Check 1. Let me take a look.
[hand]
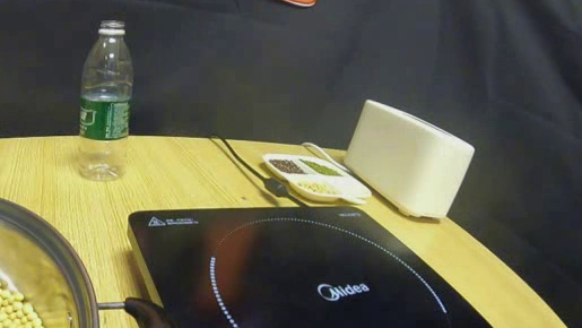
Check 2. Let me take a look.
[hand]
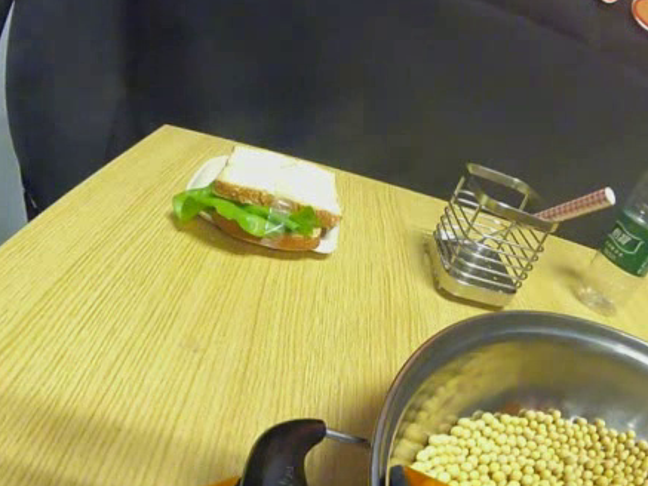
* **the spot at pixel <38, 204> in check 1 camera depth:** 32.4 centimetres
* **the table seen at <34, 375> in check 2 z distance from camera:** 20.2 centimetres
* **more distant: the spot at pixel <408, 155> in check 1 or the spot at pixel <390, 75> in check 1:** the spot at pixel <390, 75> in check 1
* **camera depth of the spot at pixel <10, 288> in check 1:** 17.2 centimetres
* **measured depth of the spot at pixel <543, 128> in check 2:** 63.5 centimetres
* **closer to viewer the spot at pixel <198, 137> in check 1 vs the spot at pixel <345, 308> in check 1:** the spot at pixel <345, 308> in check 1
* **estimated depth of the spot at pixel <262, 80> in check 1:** 80.4 centimetres
